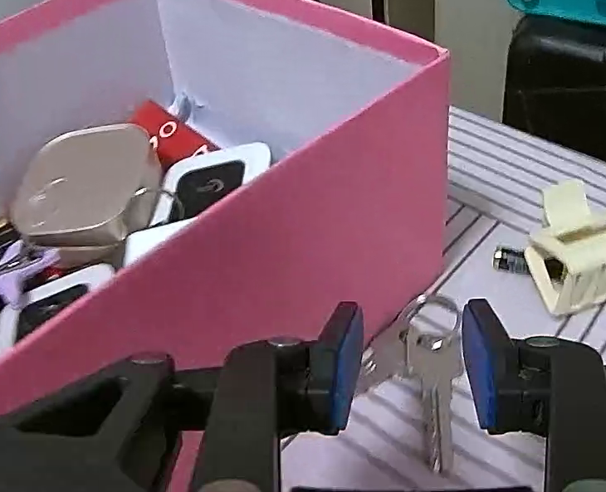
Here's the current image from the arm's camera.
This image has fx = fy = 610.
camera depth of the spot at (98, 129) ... 32.2 centimetres.
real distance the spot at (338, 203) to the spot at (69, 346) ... 9.4 centimetres.
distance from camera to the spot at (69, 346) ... 13.9 centimetres.
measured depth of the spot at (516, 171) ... 32.4 centimetres.
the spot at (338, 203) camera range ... 19.3 centimetres.
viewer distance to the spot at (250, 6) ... 27.3 centimetres.
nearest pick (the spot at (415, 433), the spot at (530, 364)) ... The spot at (530, 364).
